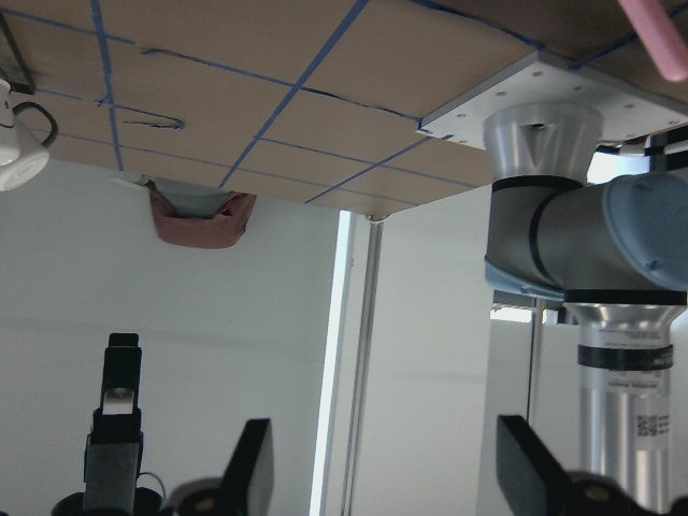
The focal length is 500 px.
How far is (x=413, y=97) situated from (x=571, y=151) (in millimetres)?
210

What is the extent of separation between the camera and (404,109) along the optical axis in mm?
701

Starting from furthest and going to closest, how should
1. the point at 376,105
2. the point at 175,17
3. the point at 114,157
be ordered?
the point at 114,157 → the point at 376,105 → the point at 175,17

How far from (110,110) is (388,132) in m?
0.45

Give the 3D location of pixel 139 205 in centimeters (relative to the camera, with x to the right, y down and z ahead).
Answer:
(-98.5, -24.9, 238.1)

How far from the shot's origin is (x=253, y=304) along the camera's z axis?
2.51 meters

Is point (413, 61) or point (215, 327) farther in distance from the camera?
point (215, 327)

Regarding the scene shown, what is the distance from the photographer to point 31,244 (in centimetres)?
223.2

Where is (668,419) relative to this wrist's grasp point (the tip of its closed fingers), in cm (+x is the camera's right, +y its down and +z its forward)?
(30.6, 10.2, 33.1)

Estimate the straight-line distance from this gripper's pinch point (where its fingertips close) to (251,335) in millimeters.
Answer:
2417

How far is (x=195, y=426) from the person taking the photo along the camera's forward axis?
7.859 feet

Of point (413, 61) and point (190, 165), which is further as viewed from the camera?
point (190, 165)

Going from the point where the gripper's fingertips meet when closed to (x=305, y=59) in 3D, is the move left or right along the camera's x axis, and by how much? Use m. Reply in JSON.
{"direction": "left", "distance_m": 0.059}

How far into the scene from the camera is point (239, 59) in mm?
605

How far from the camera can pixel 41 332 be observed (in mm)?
2225

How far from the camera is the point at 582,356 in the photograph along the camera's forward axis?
529mm

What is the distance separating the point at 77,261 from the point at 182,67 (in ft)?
6.42

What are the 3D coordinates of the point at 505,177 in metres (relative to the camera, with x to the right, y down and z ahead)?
(0.208, -0.105, 0.653)

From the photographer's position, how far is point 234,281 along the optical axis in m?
2.49

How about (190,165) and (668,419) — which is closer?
(668,419)

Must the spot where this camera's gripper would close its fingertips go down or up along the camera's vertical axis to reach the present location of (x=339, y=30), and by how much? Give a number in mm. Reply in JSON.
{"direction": "up", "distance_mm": 294}

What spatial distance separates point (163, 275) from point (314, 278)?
740 millimetres

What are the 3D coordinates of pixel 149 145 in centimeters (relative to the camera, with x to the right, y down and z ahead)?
(-38.7, -22.2, 98.7)

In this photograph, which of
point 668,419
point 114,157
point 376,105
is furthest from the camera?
point 114,157

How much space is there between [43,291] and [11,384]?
42.0 centimetres

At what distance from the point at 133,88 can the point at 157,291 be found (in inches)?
71.29

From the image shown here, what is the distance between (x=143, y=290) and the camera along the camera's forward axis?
2364mm
